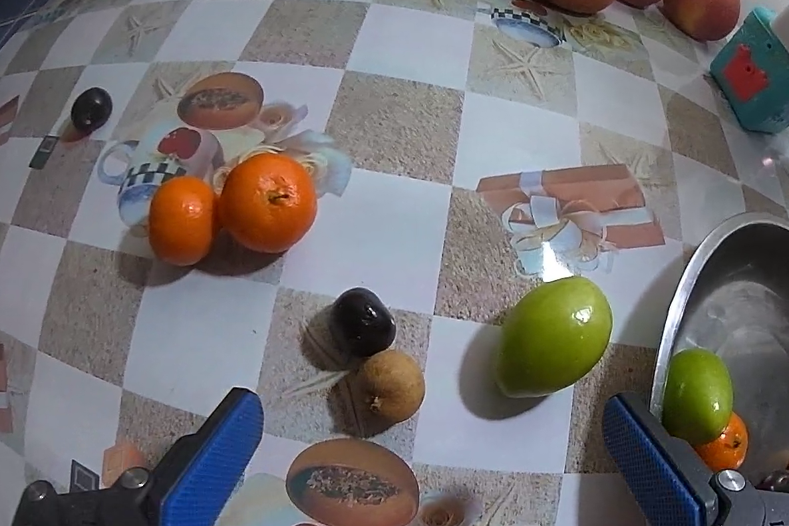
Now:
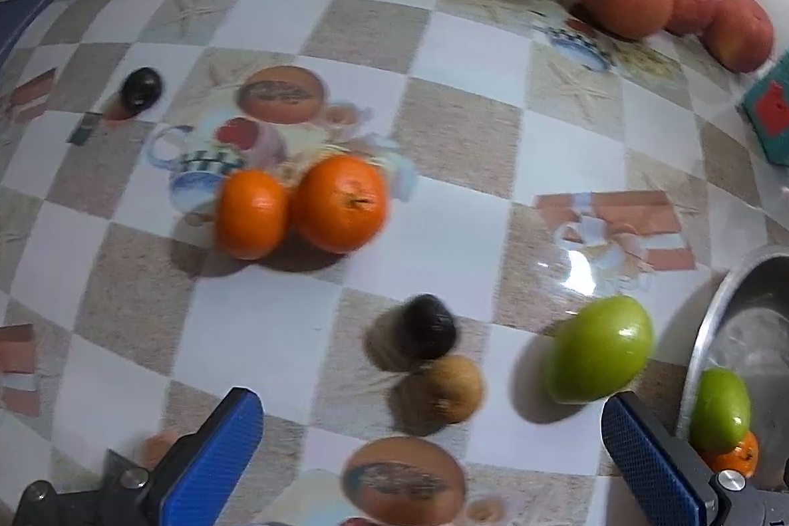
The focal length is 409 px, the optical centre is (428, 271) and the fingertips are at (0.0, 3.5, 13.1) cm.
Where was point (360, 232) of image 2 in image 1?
[285, 229]
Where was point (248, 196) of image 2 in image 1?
[177, 203]
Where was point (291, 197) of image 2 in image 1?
[217, 199]
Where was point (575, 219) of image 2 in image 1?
[524, 199]
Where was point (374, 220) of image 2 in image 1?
[301, 216]
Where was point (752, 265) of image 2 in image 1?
[726, 235]
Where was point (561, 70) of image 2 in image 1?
[507, 50]
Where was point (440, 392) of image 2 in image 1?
[373, 389]
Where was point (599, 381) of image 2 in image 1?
[548, 370]
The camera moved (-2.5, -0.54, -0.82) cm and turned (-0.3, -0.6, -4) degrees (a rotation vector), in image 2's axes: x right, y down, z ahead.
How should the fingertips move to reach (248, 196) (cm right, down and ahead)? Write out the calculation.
Match in image 1: (177, 203)
Lens distortion: too large to triangulate
Depth by eye ≈ 14.5 cm
Right of the camera ≈ -6.9 cm
Down from the camera ≈ -2.9 cm
Offset = (right, down, depth) - fingertips = (-6.9, -2.9, 14.5) - (0.0, 3.5, 13.1) = (-6.9, -6.4, 1.4) cm
Between the fingers? no
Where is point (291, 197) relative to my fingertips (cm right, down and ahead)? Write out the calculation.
Match in image 1: (217, 199)
Lens distortion: too large to triangulate
Depth by eye ≈ 15.3 cm
Right of the camera ≈ -5.4 cm
Down from the camera ≈ -2.9 cm
Offset = (right, down, depth) - fingertips = (-5.4, -2.9, 15.3) - (0.0, 3.5, 13.1) = (-5.4, -6.4, 2.2) cm
Between the fingers? no
